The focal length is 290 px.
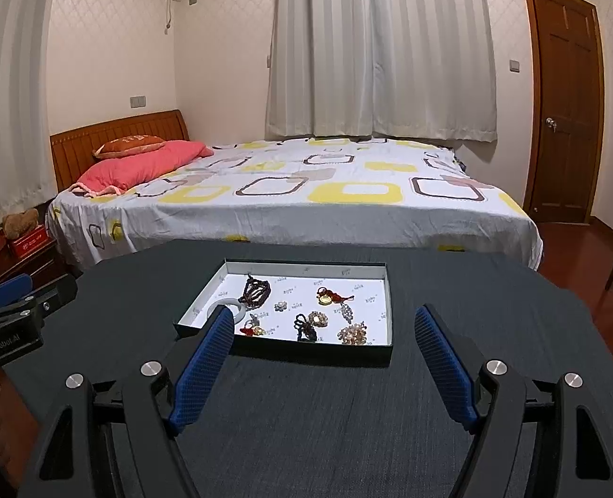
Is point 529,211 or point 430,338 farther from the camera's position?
point 529,211

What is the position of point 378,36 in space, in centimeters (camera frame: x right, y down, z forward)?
(46.0, -141.8, 152.9)

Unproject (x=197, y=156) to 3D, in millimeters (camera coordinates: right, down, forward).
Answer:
(-718, -591, 1732)

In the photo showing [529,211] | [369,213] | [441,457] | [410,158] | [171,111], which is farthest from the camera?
[171,111]

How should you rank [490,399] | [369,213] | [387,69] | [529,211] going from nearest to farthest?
[490,399], [369,213], [387,69], [529,211]

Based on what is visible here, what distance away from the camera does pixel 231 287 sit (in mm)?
551

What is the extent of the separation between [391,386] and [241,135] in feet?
7.28

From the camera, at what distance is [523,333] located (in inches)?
13.98

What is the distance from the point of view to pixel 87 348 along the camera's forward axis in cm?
39.5

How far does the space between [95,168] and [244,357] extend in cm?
151.3

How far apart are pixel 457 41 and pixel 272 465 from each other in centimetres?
222.8

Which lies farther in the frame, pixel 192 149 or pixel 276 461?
pixel 192 149

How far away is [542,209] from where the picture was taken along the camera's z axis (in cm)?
176.5

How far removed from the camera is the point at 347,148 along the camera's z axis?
1581mm

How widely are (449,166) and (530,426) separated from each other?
1259 millimetres

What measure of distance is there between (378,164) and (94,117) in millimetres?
1795

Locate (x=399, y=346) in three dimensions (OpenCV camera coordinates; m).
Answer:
(0.131, 0.141, 0.386)

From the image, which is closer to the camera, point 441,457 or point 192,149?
point 441,457

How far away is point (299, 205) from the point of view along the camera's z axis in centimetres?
75.2

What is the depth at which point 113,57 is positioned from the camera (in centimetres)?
137.5

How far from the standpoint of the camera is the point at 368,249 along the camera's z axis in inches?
26.77

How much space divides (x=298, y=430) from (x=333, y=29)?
83.47 inches

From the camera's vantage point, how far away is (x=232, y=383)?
0.35 metres
